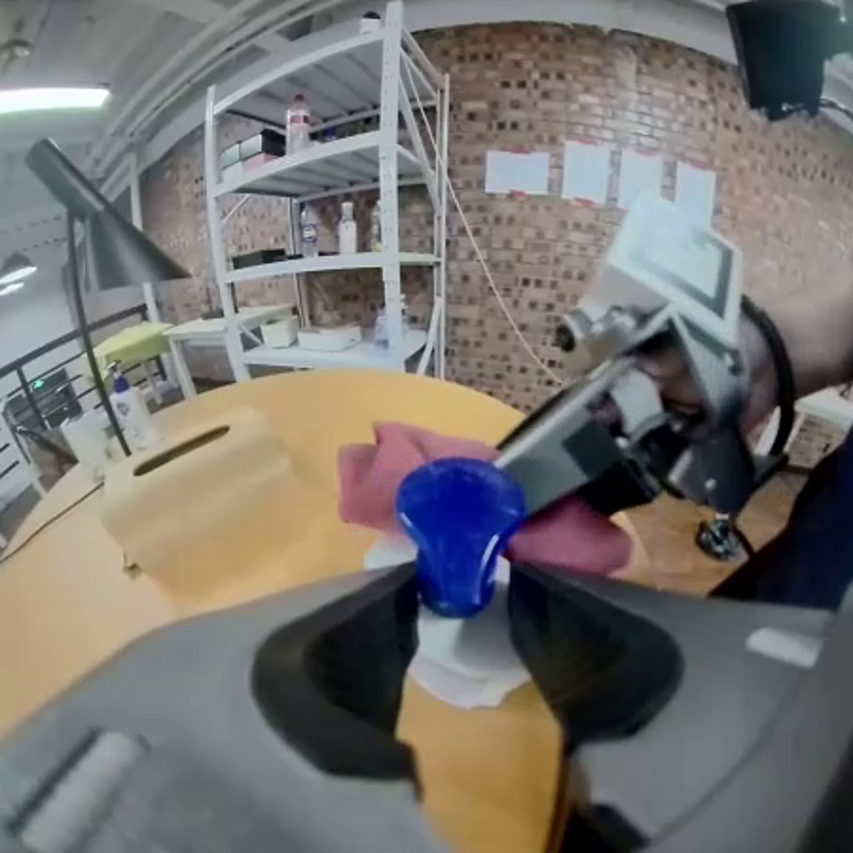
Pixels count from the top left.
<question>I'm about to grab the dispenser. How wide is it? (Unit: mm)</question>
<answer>~41 millimetres</answer>
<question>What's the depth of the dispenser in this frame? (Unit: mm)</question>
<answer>~97 millimetres</answer>
